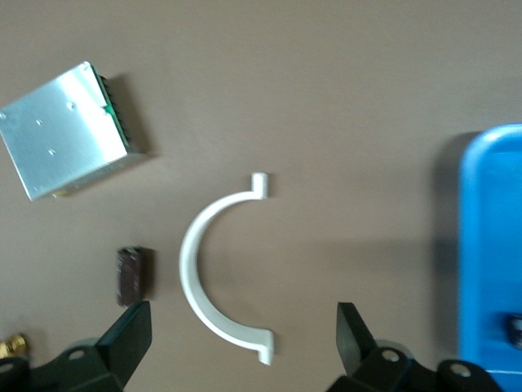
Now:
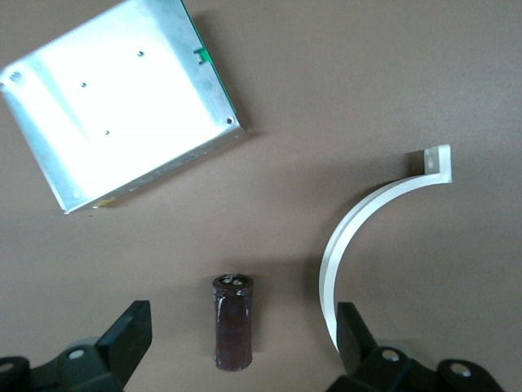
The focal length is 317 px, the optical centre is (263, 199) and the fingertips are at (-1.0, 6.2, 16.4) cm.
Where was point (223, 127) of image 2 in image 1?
[119, 154]
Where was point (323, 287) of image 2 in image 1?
[180, 259]
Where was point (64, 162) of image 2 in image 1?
[29, 168]
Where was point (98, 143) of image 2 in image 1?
[48, 158]
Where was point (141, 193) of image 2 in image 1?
[84, 189]
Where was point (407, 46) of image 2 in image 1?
[247, 101]
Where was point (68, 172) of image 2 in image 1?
[31, 175]
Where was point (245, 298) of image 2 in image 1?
[136, 262]
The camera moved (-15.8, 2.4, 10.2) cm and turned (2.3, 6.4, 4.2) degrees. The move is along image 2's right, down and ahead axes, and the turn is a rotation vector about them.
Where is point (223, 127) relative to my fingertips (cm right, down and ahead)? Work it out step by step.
Match in image 1: (119, 154)
Lens distortion: small
With the camera's turn undone = (119, 154) rotated by (-2.3, -6.4, -4.2) degrees = (72, 177)
Shift in x = 72 - 223 = -151 px
Pixels from centre = 72 - 263 = -191 px
Depth = (focal length * move right - pixels from centre * move ahead) / shift = (317 * (-15.8) - (-191) * 10.2) / (-151) = (-5008.6 - (-1948.2)) / (-151) = -3060.4 / (-151) = 20.3 cm
Right of the camera = (x - centre x) * depth / focal length = (223 - 263) * 20.3 / 317 = -2.6 cm
Down from the camera = (y - centre y) * depth / focal length = (127 - 199) * 20.3 / 317 = -4.6 cm
Offset = (right, down, depth) - fingertips = (-2.6, -4.6, 20.3) - (-1.0, 6.2, 16.4) = (-1.6, -10.8, 3.9) cm
Between the fingers? no
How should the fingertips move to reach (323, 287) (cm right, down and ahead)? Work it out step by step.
Match in image 1: (180, 259)
Lens distortion: small
With the camera's turn undone = (180, 259) rotated by (-2.3, -6.4, -4.2) degrees = (145, 282)
Shift in x = 145 - 323 = -178 px
Pixels from centre = 145 - 263 = -118 px
Depth = (focal length * move right - pixels from centre * move ahead) / shift = (317 * (-15.8) - (-118) * 10.2) / (-178) = (-5008.6 - (-1203.6)) / (-178) = -3805 / (-178) = 21.4 cm
Right of the camera = (x - centre x) * depth / focal length = (323 - 263) * 21.4 / 317 = 4.1 cm
Down from the camera = (y - centre y) * depth / focal length = (287 - 199) * 21.4 / 317 = 5.9 cm
Offset = (right, down, depth) - fingertips = (4.1, 5.9, 21.4) - (-1.0, 6.2, 16.4) = (5.1, -0.3, 5.0) cm
Between the fingers? no
